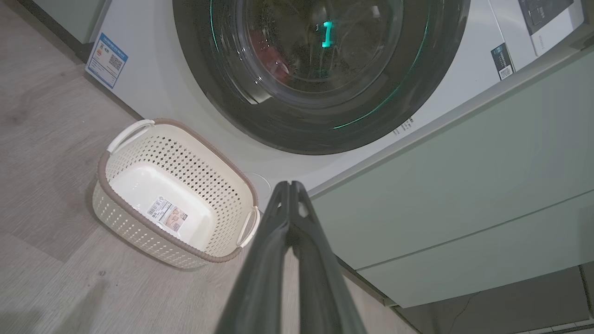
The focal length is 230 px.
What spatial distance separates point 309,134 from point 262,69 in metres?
0.17

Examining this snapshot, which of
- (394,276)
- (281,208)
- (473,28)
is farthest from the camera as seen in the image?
(394,276)

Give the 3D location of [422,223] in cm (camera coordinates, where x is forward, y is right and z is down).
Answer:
(68.1, 38.3, 19.5)

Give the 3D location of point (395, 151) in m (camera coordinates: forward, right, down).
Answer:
(0.544, 0.238, -0.019)

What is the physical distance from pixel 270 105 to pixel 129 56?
0.33m

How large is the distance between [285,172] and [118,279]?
0.41 metres

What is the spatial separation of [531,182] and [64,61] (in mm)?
1211

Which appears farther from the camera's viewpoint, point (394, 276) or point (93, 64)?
point (394, 276)

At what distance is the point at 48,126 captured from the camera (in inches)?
17.59

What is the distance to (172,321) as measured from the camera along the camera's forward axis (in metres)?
0.44

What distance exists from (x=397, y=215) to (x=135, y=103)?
2.543ft

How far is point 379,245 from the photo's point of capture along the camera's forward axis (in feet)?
2.55

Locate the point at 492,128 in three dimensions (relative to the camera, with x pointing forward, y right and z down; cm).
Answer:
(47.0, 41.9, -6.6)

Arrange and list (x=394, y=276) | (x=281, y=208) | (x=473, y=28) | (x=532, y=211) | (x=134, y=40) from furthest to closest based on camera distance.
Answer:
1. (x=394, y=276)
2. (x=532, y=211)
3. (x=134, y=40)
4. (x=473, y=28)
5. (x=281, y=208)

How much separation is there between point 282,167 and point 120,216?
35.9 cm

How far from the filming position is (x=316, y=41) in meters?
0.44

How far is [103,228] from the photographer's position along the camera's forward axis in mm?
429

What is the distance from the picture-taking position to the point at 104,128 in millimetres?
528

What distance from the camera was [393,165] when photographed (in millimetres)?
561

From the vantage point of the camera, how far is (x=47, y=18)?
1.589 feet

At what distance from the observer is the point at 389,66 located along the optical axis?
16.22 inches

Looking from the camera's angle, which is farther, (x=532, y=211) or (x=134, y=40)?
(x=532, y=211)
